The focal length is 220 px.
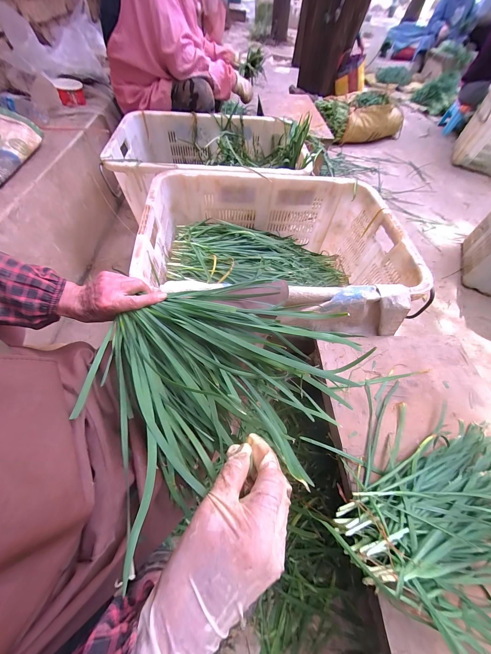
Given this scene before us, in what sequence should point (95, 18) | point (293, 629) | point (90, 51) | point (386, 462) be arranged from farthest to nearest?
point (95, 18)
point (90, 51)
point (293, 629)
point (386, 462)

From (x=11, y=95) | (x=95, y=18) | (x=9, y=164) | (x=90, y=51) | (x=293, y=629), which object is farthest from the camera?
(x=95, y=18)

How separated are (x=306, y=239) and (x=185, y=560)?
0.94 meters

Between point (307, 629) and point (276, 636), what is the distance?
2.64 inches

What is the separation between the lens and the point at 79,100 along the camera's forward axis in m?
0.90

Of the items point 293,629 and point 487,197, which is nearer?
point 293,629

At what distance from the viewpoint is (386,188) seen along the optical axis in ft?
4.62

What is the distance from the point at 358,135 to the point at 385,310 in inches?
76.04

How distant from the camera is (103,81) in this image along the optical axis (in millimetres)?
969

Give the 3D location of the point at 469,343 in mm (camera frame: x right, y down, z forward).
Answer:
(864, 62, 851)

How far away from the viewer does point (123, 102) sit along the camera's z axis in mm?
927

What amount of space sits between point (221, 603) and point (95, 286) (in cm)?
38.9

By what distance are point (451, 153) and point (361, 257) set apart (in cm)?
196.7

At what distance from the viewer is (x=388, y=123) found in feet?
5.74

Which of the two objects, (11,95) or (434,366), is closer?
(434,366)

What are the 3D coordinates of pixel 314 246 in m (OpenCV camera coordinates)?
(0.283, -0.328, 0.900)

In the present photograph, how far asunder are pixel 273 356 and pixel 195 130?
1.10 meters

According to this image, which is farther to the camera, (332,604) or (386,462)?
(332,604)

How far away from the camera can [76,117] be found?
2.839 ft

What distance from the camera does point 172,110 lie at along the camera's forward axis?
2.907ft

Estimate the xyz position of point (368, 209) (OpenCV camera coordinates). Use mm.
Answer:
(403, -384, 721)

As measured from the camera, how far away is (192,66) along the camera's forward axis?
79.9cm

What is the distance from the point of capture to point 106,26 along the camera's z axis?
825 millimetres
